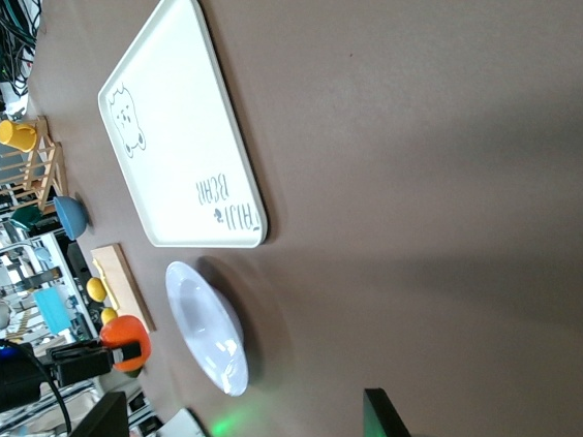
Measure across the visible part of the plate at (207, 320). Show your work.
Real span ≈ 20.8 cm
Opposite edges: (177, 261), (242, 392)
Span in pixels = √((242 - 177)² + (392 - 261)²) = 146 px
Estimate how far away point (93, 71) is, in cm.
66.5
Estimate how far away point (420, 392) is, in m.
0.328
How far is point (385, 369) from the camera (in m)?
0.352
